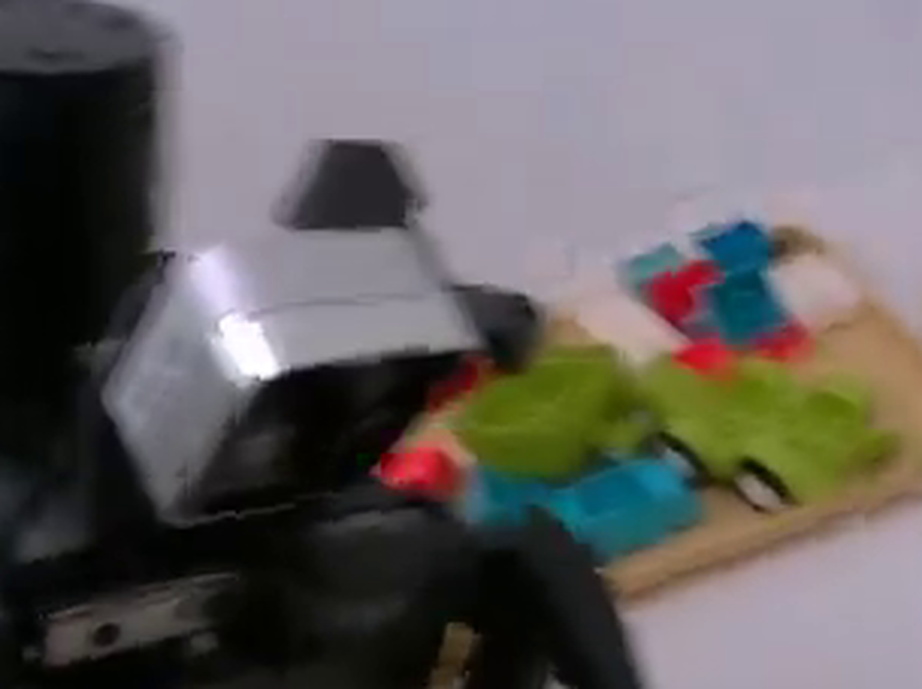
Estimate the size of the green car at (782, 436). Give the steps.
Physical span ≈ 8.7 cm
Opposite edges: (666, 436), (893, 436)
Span in the image = 893 - 666 = 227 px
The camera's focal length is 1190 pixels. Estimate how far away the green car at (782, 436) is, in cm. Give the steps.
Depth = focal length · physical span / span in the image = 1190 · 8.7 / 227 = 45.6 cm
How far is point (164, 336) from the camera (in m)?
0.17
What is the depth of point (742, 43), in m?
0.75
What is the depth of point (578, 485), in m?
0.50
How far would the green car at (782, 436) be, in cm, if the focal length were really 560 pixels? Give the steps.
Depth = focal length · physical span / span in the image = 560 · 8.7 / 227 = 21.5 cm
